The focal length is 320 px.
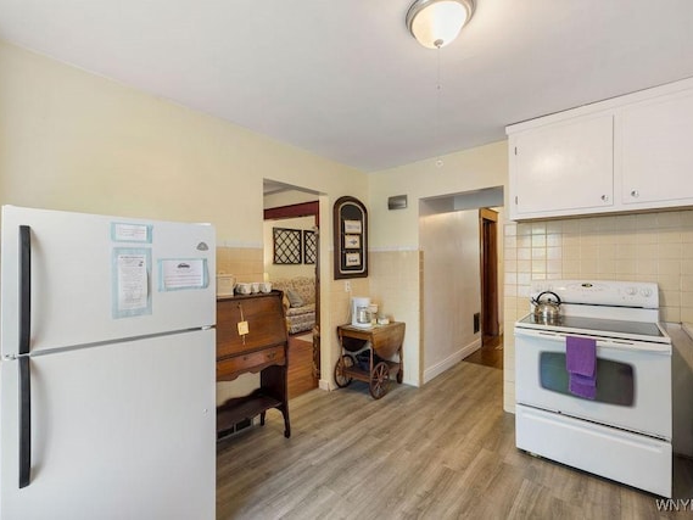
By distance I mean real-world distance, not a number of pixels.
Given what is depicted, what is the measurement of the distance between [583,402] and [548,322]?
0.52 m

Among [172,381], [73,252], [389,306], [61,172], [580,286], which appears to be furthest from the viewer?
[389,306]

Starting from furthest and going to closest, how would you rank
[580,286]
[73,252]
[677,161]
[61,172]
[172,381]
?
[580,286], [677,161], [61,172], [172,381], [73,252]

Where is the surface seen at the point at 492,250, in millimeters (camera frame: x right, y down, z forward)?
(2478, -165, 5577)

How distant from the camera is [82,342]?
1161 millimetres

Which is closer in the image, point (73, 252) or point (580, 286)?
point (73, 252)

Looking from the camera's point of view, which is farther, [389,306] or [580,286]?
[389,306]

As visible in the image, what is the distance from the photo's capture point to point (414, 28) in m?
1.38

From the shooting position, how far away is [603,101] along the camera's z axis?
7.04ft

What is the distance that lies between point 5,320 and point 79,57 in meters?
1.40

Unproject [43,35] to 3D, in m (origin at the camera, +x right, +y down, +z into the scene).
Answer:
(-1.42, -1.04, 1.46)

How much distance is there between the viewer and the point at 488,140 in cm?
284

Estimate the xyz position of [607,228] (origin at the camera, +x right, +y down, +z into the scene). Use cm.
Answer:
(190, -23, 242)

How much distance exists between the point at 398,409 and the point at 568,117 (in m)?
2.63

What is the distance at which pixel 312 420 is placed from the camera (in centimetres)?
269

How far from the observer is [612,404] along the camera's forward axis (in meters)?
1.91

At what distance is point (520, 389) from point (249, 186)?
2442 mm

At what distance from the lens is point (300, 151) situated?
297 centimetres

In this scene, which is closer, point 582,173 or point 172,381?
point 172,381

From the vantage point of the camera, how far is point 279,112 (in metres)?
2.24

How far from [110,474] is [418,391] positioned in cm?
270

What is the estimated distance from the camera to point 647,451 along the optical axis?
5.93ft

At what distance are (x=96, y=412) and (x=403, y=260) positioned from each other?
9.38ft
